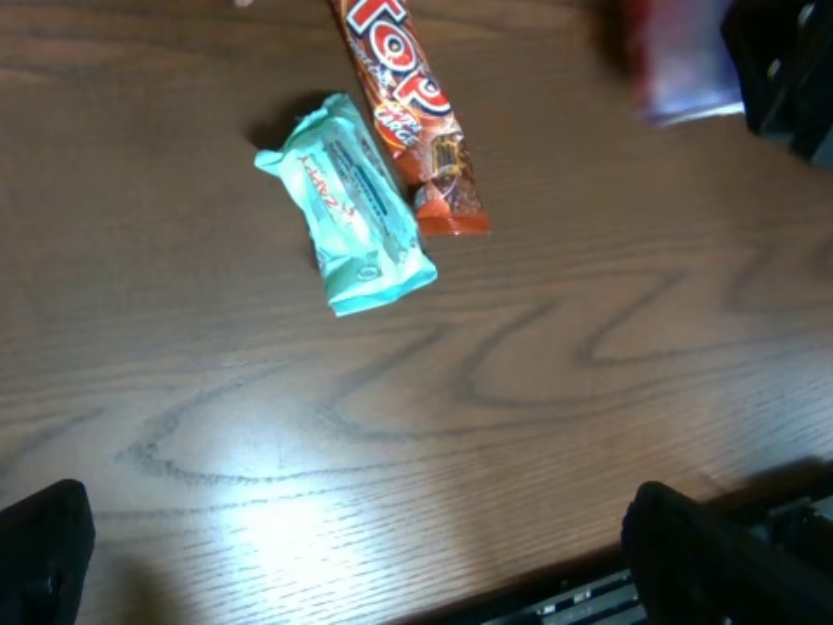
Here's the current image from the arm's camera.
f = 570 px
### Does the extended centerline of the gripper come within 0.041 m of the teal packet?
Yes.

